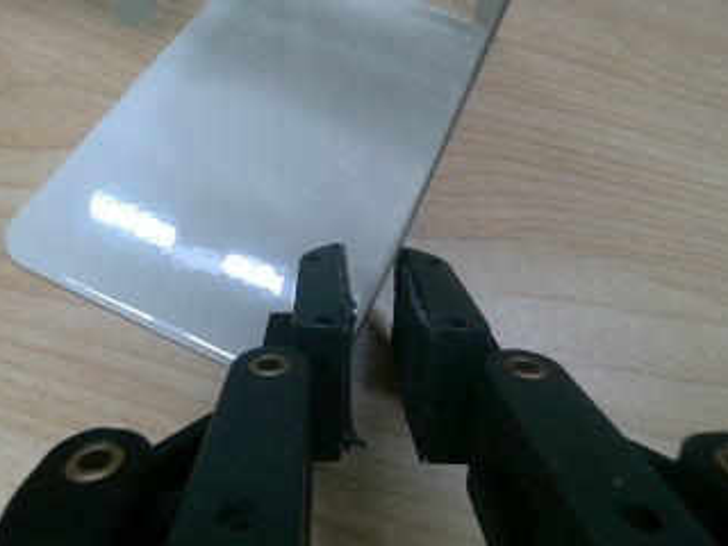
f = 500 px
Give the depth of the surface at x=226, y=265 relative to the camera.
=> Approx. 10 cm
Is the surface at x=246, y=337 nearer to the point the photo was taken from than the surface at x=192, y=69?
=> Yes
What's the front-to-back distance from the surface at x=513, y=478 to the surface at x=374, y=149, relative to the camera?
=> Approx. 6 cm
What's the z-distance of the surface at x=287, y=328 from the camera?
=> Approx. 8 cm
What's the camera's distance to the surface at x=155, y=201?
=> Approx. 11 cm
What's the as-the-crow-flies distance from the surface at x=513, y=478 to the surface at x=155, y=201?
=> Approx. 9 cm
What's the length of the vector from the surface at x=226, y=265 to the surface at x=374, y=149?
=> Approx. 5 cm
